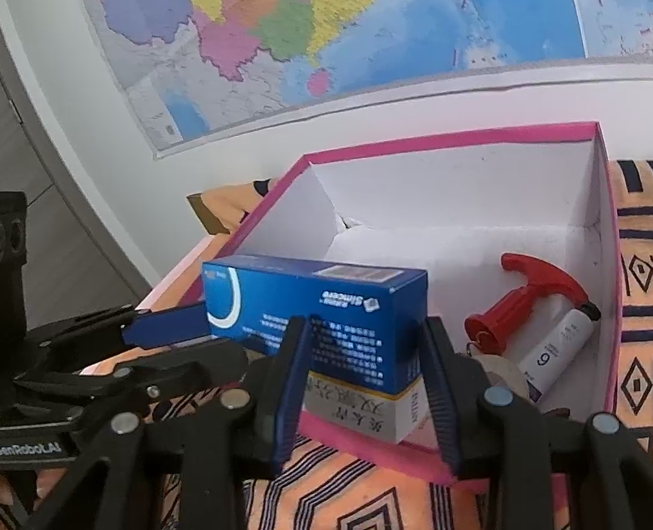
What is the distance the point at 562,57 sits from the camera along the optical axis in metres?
0.21

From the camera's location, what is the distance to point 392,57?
30.4cm

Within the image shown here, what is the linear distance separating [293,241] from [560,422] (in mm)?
332

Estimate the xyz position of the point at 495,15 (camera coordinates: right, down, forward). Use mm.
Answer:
(130, -196, 223)

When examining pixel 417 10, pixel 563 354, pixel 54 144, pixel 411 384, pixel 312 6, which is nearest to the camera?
pixel 411 384

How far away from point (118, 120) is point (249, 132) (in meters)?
0.47

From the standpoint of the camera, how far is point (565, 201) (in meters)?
0.26

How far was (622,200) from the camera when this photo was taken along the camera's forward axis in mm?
229

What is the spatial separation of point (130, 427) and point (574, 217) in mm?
334

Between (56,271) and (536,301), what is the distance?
59.00 inches

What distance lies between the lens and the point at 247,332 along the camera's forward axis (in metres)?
0.16

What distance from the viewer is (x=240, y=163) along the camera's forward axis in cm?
56.6

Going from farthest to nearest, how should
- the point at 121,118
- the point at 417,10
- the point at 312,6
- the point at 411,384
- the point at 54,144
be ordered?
the point at 54,144 → the point at 121,118 → the point at 312,6 → the point at 417,10 → the point at 411,384

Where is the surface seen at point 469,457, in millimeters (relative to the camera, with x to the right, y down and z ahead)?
(28, 41, 65)

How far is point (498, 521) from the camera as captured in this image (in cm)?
4.5

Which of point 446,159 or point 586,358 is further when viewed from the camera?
point 446,159

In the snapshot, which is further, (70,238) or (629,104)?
(70,238)

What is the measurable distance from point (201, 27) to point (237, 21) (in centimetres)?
7.1

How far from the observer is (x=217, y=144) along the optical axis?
1.857 ft

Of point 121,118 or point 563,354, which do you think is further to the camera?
point 121,118

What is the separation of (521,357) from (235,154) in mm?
494

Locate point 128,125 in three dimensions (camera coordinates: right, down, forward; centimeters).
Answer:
(-45.7, -30.1, 71.3)

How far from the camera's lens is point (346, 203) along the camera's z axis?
0.41 metres
